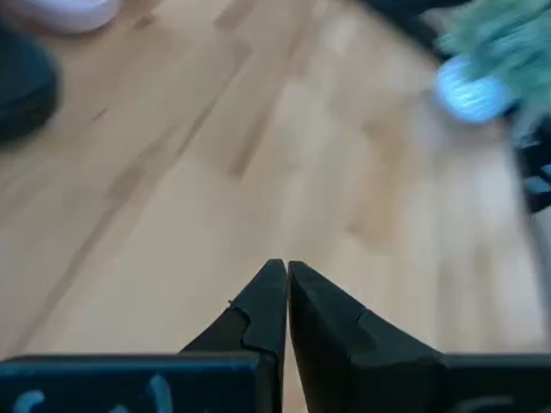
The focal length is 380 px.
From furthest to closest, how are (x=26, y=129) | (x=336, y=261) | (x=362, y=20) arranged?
1. (x=362, y=20)
2. (x=336, y=261)
3. (x=26, y=129)

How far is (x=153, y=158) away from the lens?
0.725ft

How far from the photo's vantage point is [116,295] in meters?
0.174

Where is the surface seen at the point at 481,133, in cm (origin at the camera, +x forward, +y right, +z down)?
(50.7, 26.6, -9.4)

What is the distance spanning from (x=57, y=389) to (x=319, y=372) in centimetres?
5.1

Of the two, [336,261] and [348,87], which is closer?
[336,261]

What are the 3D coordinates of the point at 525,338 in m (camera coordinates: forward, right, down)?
(0.317, 0.204, 0.108)

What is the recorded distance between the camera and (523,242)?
40.3 centimetres

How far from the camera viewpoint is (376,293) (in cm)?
25.7

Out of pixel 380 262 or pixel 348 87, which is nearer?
pixel 380 262

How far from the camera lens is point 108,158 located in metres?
0.206

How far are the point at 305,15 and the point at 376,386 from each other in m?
0.430

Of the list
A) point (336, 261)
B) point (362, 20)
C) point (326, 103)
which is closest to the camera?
point (336, 261)

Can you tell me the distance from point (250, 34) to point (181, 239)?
0.713 feet

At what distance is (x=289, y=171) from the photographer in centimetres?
27.3

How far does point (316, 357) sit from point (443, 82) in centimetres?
50.6

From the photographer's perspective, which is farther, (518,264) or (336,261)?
(518,264)

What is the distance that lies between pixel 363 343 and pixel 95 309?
0.144m

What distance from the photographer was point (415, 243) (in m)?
0.306

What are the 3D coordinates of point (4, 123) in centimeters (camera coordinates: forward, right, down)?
(17.9, -13.5, -4.1)

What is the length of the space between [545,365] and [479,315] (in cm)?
30.5

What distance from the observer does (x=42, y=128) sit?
0.195 m

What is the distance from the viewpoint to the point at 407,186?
0.344 m
